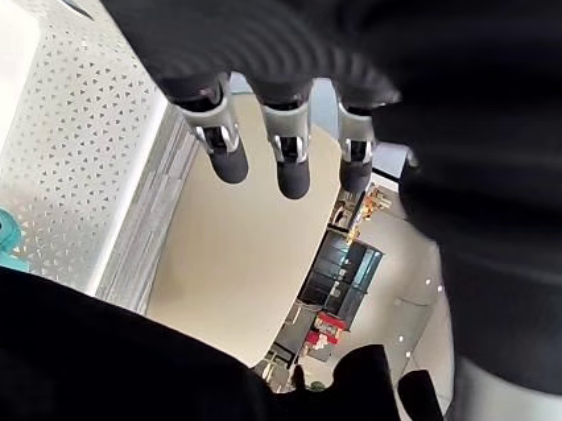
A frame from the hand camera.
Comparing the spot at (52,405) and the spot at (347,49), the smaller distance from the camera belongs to the spot at (347,49).
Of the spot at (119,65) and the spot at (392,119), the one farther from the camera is the spot at (119,65).
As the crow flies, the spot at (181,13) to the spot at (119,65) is 39.9 cm.
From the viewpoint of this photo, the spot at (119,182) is 43.5 cm away.
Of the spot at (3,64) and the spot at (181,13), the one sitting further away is the spot at (3,64).
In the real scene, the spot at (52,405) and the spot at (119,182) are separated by 31.8 cm, point to point.
